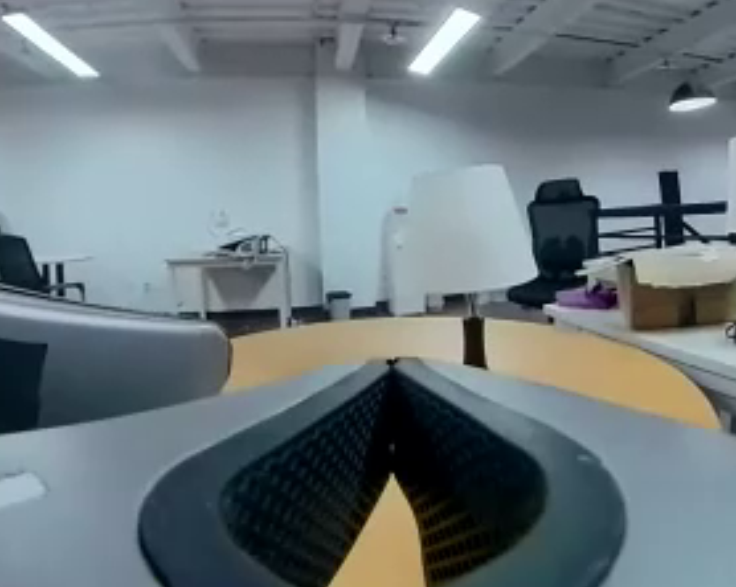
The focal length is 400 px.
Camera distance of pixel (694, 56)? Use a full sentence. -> The distance between the lens and pixel (694, 56) is 3.61 meters.
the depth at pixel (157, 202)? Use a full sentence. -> Pixel (157, 202) has a depth from the camera of 3.89 meters.
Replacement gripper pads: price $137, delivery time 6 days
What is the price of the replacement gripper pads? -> $137
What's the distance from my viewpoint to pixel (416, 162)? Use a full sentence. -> The distance between the lens and pixel (416, 162) is 4.24 meters.
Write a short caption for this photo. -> A robot gripper's view over a round wooden table in a white-walled office.
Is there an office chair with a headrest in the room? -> Yes, a black office chair with a headrest stands toward the right.
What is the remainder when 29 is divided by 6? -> The remainder is 5, because 6 times 4 is 24 and 29 minus 24 is 5.
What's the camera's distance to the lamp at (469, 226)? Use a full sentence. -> The camera is separated from the lamp at (469, 226) by 0.52 meters.
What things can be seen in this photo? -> Lamp, round wooden table, office chairs, desks, cardboard box, ceiling lights, gripper
